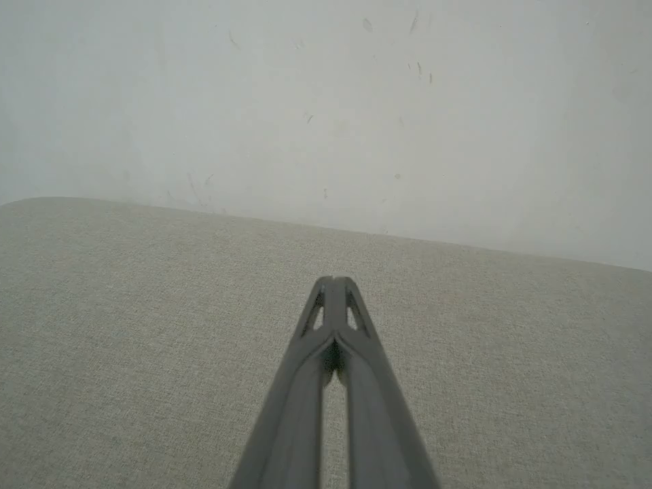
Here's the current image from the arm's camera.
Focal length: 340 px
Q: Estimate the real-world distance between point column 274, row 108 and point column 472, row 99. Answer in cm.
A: 30.3
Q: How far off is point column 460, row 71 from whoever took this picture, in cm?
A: 45.5
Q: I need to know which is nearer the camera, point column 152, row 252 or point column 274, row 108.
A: point column 152, row 252
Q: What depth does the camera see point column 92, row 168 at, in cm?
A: 69.3
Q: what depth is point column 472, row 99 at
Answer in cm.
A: 47.2
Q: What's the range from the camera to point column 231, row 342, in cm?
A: 27.7
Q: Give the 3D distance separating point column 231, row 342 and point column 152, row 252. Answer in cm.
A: 17.3
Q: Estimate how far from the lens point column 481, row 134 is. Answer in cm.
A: 49.7
